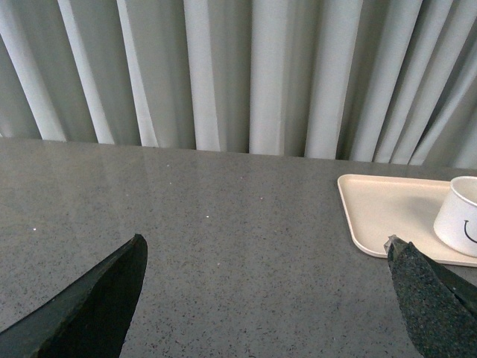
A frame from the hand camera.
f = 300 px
Relative to my fingers, the mug is on my right.
